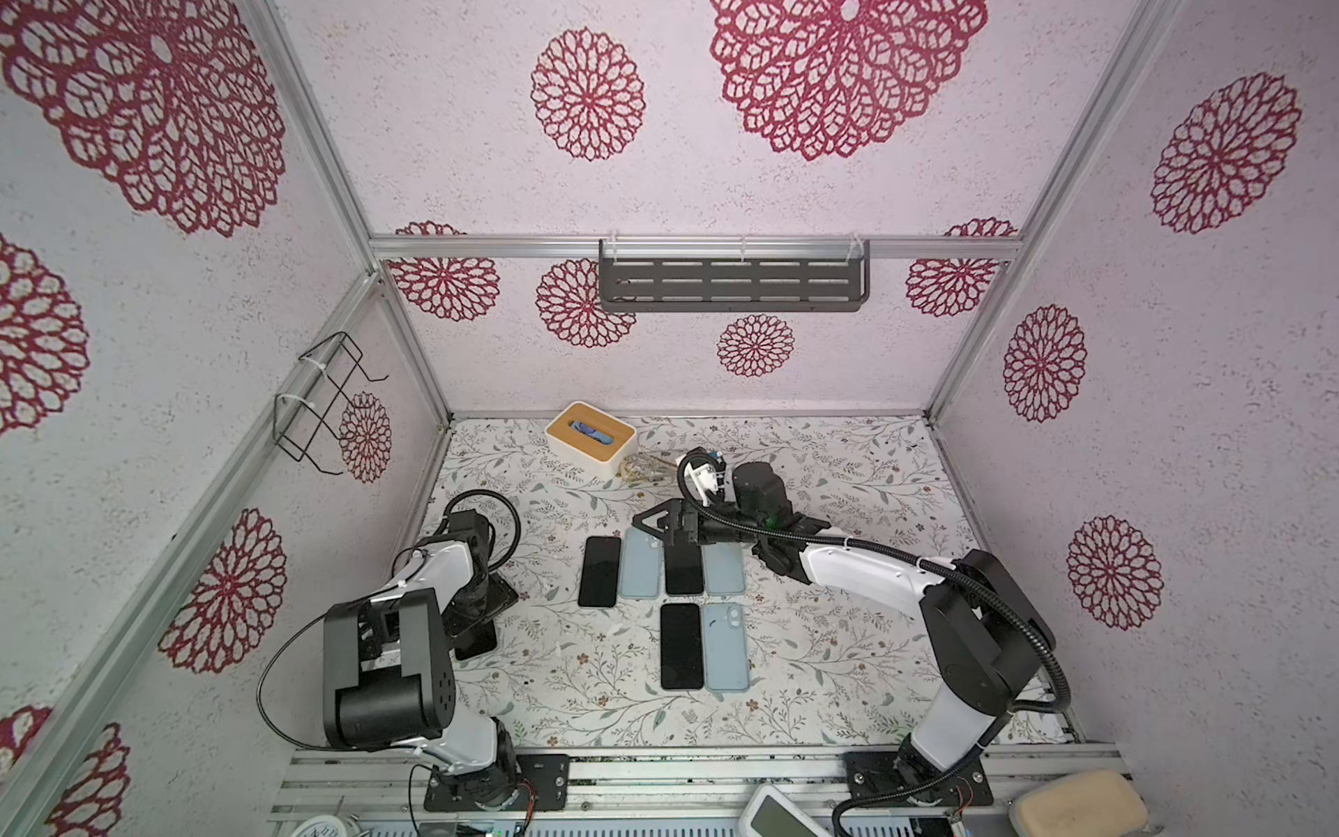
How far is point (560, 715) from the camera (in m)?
0.82
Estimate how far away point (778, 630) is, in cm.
91.2
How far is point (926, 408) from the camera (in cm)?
127.4
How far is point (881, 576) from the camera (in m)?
0.55
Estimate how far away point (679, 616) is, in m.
0.92
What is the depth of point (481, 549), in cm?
71.5
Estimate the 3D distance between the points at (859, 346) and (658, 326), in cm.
44.8
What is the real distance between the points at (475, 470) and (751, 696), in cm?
72.4
